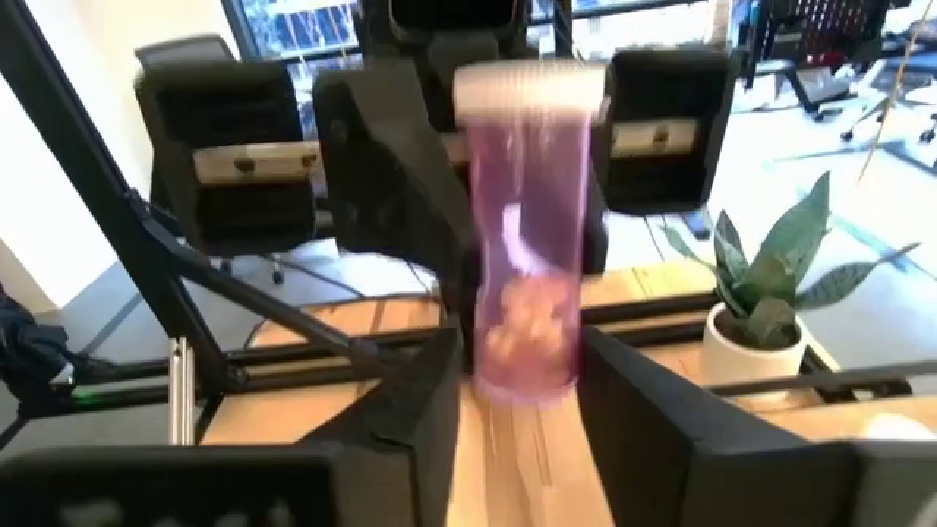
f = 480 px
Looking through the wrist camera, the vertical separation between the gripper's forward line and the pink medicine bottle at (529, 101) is 2.1 inches up.
